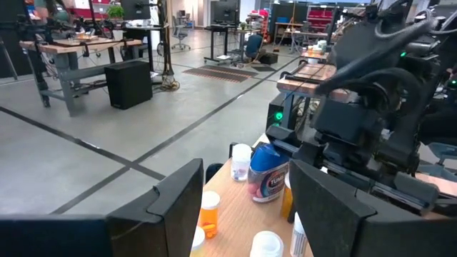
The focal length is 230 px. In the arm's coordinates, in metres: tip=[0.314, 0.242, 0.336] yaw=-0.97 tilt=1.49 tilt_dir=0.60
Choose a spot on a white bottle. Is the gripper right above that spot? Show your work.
White bottle: pixel (241, 150)
Spot straight below the gripper: below the image
Offset right in the image ≈ 0.014 m
Offset up in the image ≈ 0.267 m
Image right, in the arm's axes = (cos(yaw), sin(yaw)) = (cos(-0.97), sin(-0.97)) = (0.565, -0.825)
Image up, in the arm's axes = (-sin(yaw), cos(yaw)) = (0.825, 0.565)
Move = offset right × image right + offset up × image up = 0.014 × (0.565, -0.825) + 0.267 × (0.825, 0.565) = (0.228, 0.139) m
Target = tip + move = (0.314, 0.242) + (0.228, 0.139) = (0.542, 0.381) m
Length of the move = √(0.228² + 0.139²) = 0.267 m
Lined up (within 0.02 m)? 0.267 ≥ 0.02, so no
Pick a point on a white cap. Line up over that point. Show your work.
White cap: pixel (210, 196)
Spot straight below the gripper: below the image
Offset right in the image ≈ -0.032 m
Offset up in the image ≈ 0.144 m
Image right, in the arm's axes = (cos(yaw), sin(yaw)) = (cos(-0.97), sin(-0.97)) = (0.565, -0.825)
Image up, in the arm's axes = (-sin(yaw), cos(yaw)) = (0.825, 0.565)
Move = offset right × image right + offset up × image up = -0.032 × (0.565, -0.825) + 0.144 × (0.825, 0.565) = (0.101, 0.108) m
Target = tip + move = (0.314, 0.242) + (0.101, 0.108) = (0.415, 0.350) m
Length of the move = √(0.101² + 0.108²) = 0.148 m
Lined up already (within 0.02 m)? 0.148 ≥ 0.02, so no
